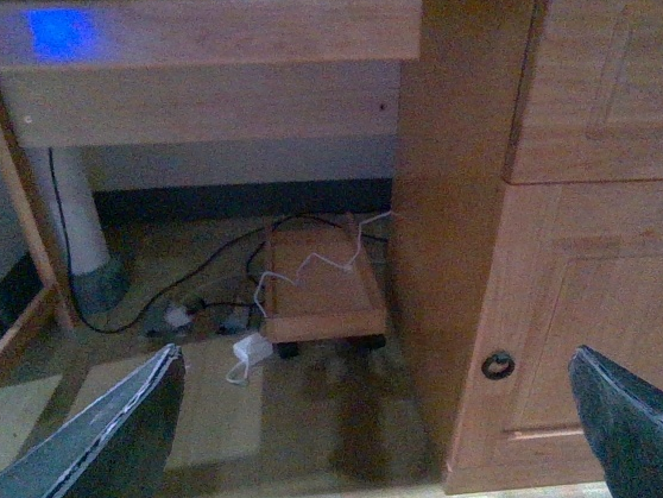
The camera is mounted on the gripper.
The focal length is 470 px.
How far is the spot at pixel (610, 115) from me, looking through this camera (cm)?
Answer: 43.7
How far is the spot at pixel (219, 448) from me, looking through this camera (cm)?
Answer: 82.3
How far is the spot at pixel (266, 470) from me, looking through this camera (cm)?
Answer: 78.3
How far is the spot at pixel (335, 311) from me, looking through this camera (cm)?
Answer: 96.5
